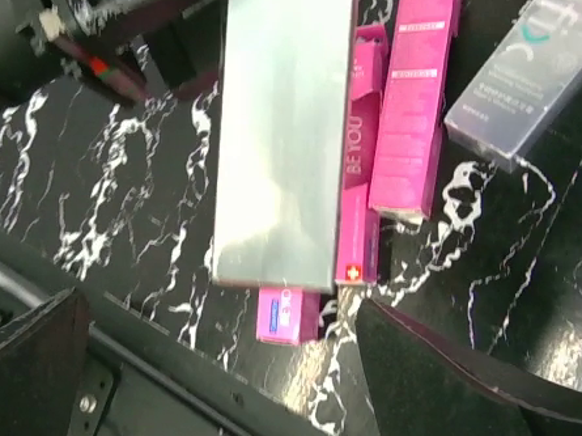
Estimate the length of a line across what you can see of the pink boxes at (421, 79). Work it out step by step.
Physical size ≈ 3.4 cm
Endpoints: (388, 74), (445, 83)
Size in the image = √((445 - 388)² + (83 - 74)²) = 58 px
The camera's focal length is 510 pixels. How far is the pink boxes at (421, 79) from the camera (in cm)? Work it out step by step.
Depth = focal length × physical size / size in the image = 510 × 3.4 / 58 = 29.9 cm
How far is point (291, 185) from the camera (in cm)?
16.3
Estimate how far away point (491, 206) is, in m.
0.32
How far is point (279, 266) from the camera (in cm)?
16.5
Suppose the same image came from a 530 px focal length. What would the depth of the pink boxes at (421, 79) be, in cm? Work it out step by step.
Depth = focal length × physical size / size in the image = 530 × 3.4 / 58 = 31.1 cm
